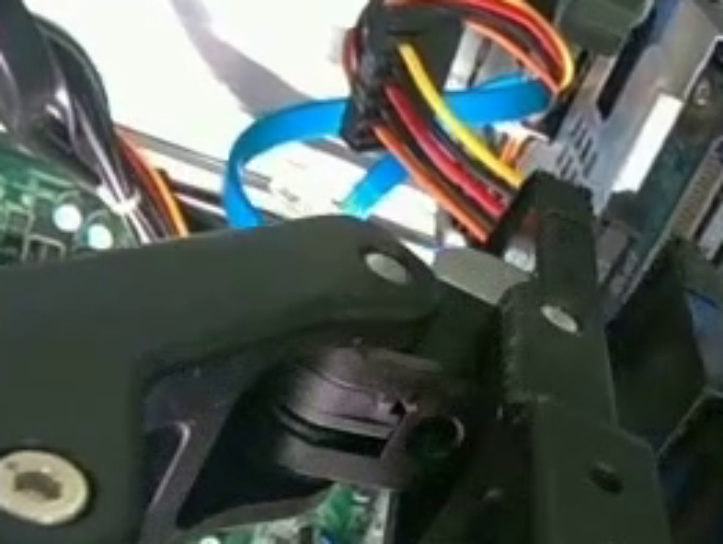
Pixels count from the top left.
The spot at (608, 520) is how far from the camera? A rough figure will do.
Answer: 8 centimeters
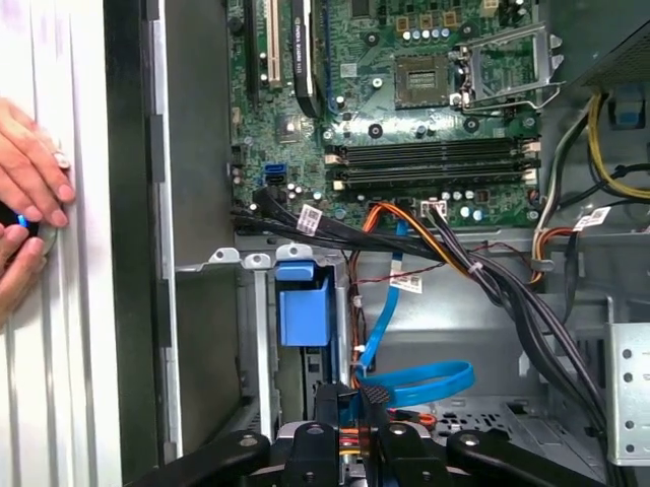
The spot at (226, 219) is how far from the camera? A rough figure will do.
Answer: 32 centimeters
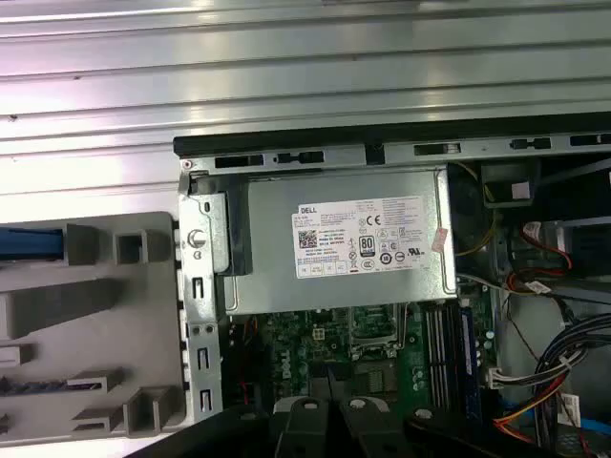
The spot at (341, 62) is how far from the camera? A rough figure will do.
Answer: 39 centimeters
